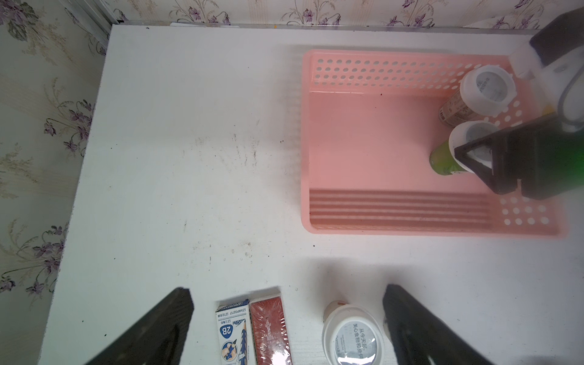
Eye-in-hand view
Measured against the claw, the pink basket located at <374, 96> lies right.
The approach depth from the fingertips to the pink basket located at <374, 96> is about 35 centimeters.
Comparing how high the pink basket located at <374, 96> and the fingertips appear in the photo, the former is higher.
